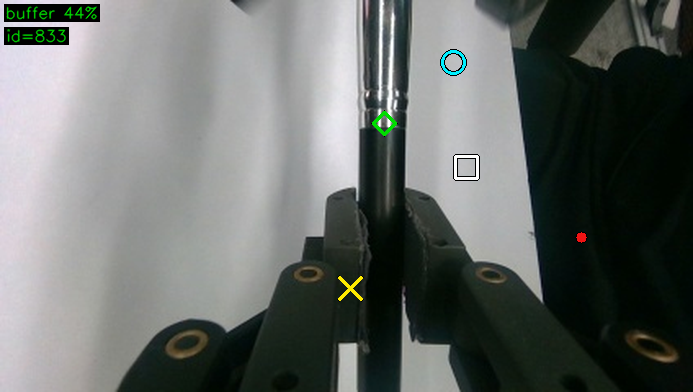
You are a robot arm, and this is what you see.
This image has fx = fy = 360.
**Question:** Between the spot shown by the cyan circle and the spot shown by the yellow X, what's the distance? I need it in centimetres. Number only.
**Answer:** 15.1

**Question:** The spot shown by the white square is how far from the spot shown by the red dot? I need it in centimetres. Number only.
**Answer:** 12.5

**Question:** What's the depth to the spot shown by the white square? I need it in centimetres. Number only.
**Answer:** 17.0

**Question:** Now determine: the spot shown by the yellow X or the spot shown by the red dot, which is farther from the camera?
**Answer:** spot shown by the red dot

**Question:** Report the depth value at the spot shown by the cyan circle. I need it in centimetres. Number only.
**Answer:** 18.5

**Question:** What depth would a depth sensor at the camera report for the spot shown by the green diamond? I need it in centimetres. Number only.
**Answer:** 9.0

